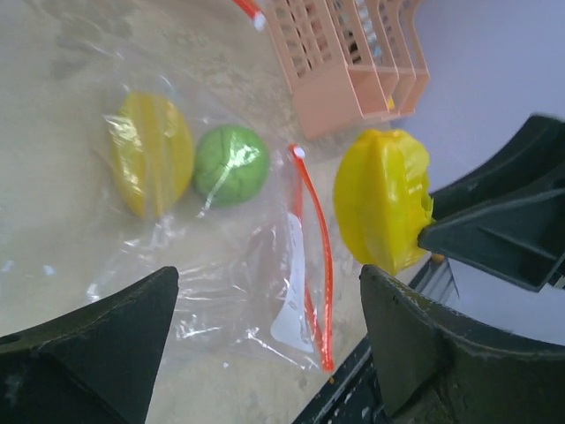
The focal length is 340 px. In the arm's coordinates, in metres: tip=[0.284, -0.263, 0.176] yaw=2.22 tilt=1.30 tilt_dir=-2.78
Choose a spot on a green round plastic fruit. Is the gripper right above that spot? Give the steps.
Green round plastic fruit: at (232, 161)
Going straight down, the gripper lands at: (120, 300)
Gap right in the image ≈ 0.049 m
Gap up in the image ≈ 0.111 m
Image right, in the arm's axes = (cos(yaw), sin(yaw)) = (cos(2.22), sin(2.22)) = (-0.605, 0.797)
Image up, in the arm's axes = (-sin(yaw), cos(yaw)) = (-0.797, -0.605)
Move = gap right × image right + gap up × image up = 0.049 × (-0.605, 0.797) + 0.111 × (-0.797, -0.605) = (-0.118, -0.028) m
New position = tip + move = (0.284, -0.263) + (-0.118, -0.028) = (0.166, -0.291) m
Length of the move = √((-0.118)² + (-0.028)²) = 0.121 m
Lined up (within 0.02 m)? 0.121 ≥ 0.02, so no
